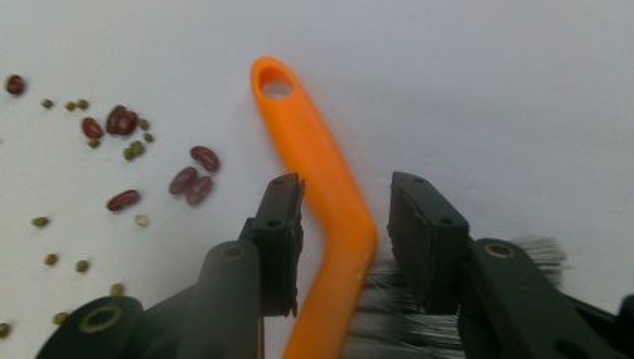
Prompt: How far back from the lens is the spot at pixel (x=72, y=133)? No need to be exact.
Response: Roughly 17 cm from the viewpoint.

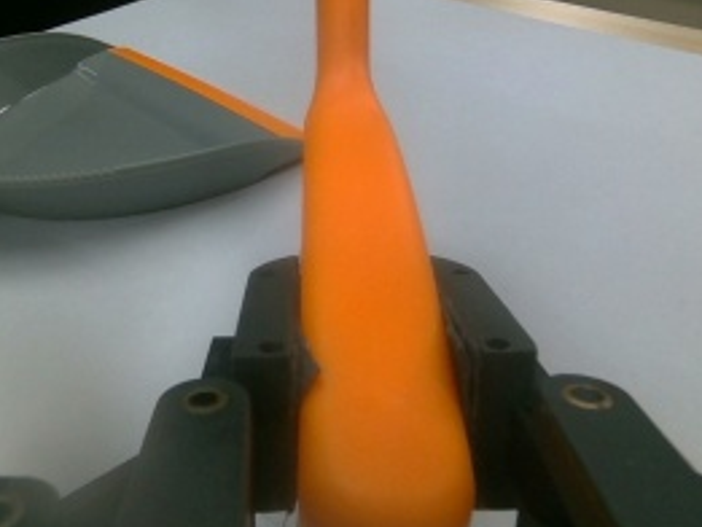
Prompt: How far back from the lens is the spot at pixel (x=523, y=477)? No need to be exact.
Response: Roughly 8 cm from the viewpoint.

